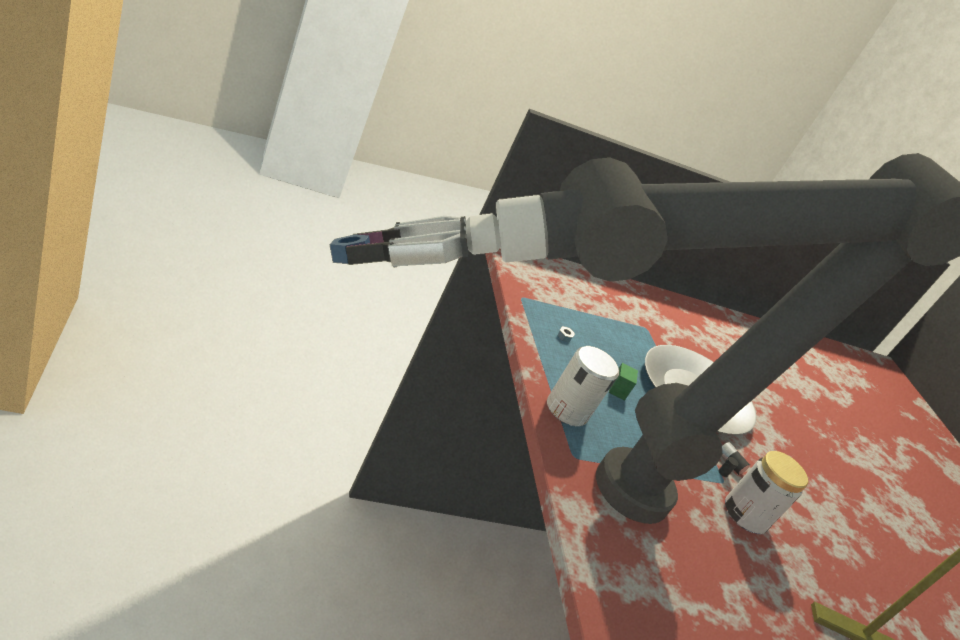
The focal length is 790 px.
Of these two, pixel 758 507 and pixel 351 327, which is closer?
pixel 758 507

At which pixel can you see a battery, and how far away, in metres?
[737,456], 1.323 metres

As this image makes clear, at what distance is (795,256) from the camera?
6.052 feet

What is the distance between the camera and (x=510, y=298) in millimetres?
1475

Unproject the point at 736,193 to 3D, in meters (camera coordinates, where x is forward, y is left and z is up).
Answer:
(0.842, -0.272, 0.134)

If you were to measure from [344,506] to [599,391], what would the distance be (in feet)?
3.831

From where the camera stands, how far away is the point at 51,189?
163.6cm

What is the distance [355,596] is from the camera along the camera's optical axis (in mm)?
1954

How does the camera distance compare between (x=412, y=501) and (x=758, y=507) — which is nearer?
(x=758, y=507)

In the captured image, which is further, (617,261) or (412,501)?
(412,501)

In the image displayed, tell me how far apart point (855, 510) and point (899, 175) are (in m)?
0.707

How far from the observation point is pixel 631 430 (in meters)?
1.303

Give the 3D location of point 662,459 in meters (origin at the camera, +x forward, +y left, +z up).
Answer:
(1.065, -0.245, -0.187)

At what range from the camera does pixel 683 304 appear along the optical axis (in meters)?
1.749

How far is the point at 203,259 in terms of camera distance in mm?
2734

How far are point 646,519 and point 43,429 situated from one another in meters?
1.563

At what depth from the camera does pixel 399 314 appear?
2942 mm

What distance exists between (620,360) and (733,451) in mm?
256
